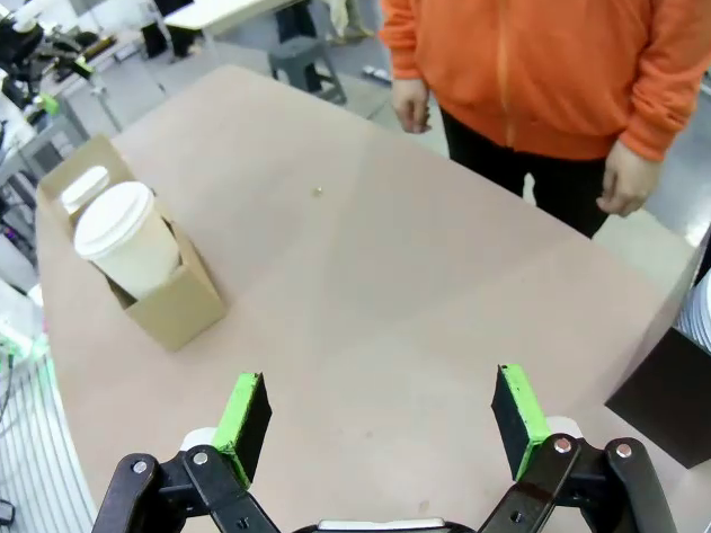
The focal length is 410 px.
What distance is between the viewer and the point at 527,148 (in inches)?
21.44

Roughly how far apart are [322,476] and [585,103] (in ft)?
1.590

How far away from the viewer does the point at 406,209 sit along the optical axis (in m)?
0.484

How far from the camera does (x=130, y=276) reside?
1.147 ft

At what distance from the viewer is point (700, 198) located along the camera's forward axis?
1.417m

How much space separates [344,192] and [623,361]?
382mm

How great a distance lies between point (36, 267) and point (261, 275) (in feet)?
8.074

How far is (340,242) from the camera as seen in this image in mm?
475

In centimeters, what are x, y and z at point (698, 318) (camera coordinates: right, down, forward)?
(21.6, 3.1, 19.3)

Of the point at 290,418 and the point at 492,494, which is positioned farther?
the point at 290,418

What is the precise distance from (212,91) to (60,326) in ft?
1.961

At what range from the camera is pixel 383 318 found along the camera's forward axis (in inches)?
15.86

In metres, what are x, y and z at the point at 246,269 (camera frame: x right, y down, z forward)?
(-0.131, 0.004, 0.483)

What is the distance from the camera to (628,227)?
4.716ft

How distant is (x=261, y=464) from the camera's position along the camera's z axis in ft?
1.108

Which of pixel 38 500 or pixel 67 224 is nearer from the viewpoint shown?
pixel 67 224

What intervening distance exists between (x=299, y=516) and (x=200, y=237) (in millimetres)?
385

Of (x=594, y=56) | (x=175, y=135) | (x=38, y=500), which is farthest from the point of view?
(x=175, y=135)

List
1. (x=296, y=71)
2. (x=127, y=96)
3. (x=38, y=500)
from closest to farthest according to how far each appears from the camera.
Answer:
(x=38, y=500)
(x=296, y=71)
(x=127, y=96)

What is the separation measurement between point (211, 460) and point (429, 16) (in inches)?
21.82

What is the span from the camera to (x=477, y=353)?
359mm

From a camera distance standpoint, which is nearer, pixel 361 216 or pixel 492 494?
pixel 492 494

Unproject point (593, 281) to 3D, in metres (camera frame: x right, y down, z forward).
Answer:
(0.242, 0.014, 0.372)
